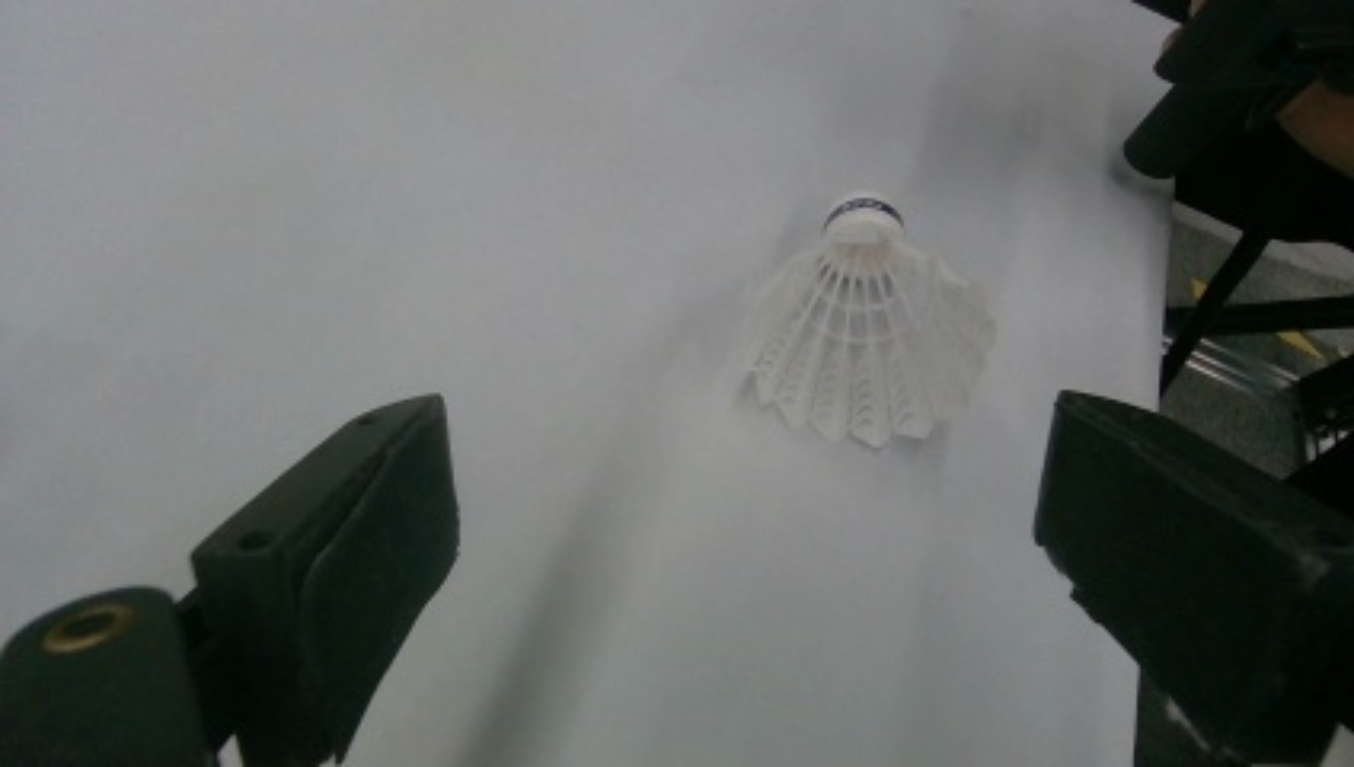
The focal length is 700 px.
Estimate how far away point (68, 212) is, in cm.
18.3
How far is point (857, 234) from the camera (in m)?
0.209
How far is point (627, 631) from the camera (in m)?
0.161
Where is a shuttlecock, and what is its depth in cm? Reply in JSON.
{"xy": [863, 330], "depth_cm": 22.1}
